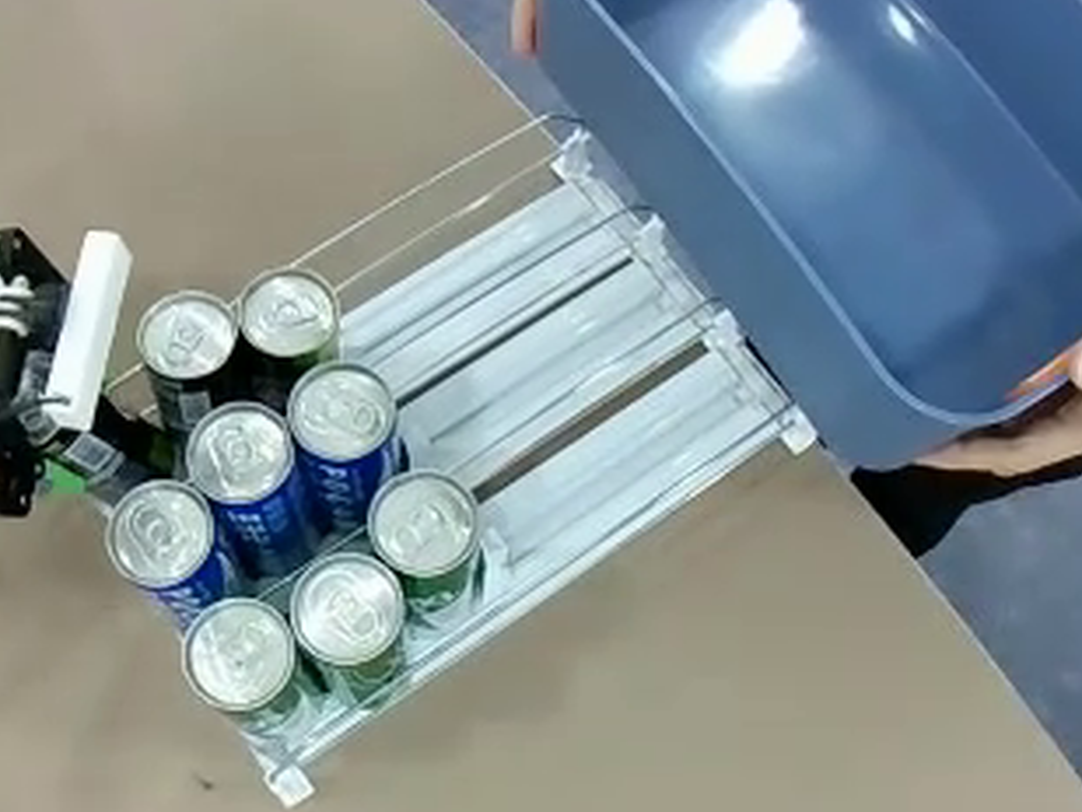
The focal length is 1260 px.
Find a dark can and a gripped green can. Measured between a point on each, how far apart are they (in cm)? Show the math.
Dark can: at (236, 449), depth ~ 58.9 cm
Gripped green can: at (425, 526), depth ~ 57.8 cm
Difference across the image ~ 9.7 cm
Depth difference = 58.9 - 57.8 = 1.1 cm
Total distance = sqrt(difference across the image**2 + depth difference**2) = sqrt(9.7**2 + 1.1**2) = 9.8 cm
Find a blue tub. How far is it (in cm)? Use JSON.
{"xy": [898, 145], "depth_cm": 55.6}
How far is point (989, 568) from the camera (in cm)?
165.5
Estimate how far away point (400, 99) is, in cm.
81.8
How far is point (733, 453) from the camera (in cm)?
73.1
